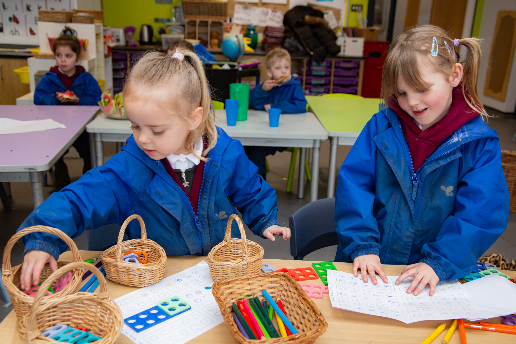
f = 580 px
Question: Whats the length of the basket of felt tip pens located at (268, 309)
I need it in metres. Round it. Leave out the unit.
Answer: 0.20

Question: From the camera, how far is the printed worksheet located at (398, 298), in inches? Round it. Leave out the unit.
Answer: 43

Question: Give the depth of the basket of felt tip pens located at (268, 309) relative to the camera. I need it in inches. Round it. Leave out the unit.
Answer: 39

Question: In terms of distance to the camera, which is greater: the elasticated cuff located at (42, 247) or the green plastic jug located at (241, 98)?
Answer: green plastic jug

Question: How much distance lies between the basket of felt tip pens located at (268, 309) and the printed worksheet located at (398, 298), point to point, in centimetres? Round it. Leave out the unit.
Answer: 26

